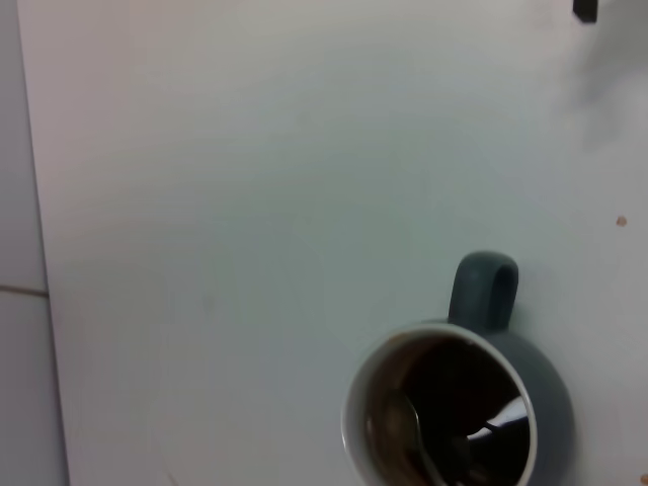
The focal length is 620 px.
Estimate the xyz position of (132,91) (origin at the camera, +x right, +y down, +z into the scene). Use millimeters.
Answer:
(-142, -119, 478)

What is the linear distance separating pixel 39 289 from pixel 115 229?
80 mm

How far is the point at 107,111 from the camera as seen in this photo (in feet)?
1.592

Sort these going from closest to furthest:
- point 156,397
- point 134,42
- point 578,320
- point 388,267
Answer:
point 578,320 → point 388,267 → point 156,397 → point 134,42

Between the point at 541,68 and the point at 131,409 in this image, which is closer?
the point at 541,68

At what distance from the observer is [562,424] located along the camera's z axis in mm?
275

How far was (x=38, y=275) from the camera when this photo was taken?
480 mm

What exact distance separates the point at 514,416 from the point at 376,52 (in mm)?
228

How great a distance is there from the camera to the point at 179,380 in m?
0.406

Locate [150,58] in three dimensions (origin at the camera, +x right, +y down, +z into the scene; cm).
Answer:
(-12.8, -14.4, 47.6)

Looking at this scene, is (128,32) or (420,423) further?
(128,32)

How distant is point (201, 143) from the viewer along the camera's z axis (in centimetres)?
43.6

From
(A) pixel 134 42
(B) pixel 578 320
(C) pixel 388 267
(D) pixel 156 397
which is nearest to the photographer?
(B) pixel 578 320

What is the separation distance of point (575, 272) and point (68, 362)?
0.348 metres

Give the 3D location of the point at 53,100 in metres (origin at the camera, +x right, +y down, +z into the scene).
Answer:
(-0.219, -0.121, 0.517)

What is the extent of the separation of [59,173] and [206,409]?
23.6 centimetres

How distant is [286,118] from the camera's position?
0.407 meters

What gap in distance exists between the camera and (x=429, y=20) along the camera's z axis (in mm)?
373

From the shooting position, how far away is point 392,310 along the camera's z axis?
0.348 metres

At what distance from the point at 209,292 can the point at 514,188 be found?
20.3 cm

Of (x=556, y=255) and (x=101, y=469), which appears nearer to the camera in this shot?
(x=556, y=255)

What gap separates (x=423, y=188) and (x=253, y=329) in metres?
0.137

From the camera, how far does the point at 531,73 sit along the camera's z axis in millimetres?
339
